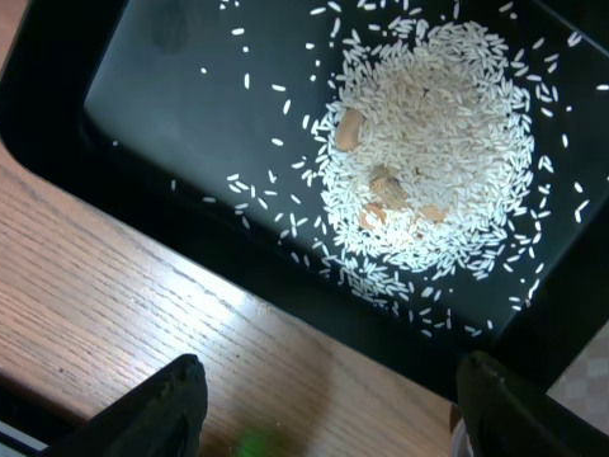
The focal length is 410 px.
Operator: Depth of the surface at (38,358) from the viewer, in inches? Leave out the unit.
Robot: 9.6
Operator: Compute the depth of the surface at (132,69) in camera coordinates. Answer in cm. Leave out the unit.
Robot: 19.8
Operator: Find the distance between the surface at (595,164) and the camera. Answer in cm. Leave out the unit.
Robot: 19.8
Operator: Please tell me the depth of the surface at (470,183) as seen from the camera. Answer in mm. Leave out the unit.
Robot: 200
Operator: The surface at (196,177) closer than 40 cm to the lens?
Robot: Yes
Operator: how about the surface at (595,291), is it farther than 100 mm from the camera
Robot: Yes
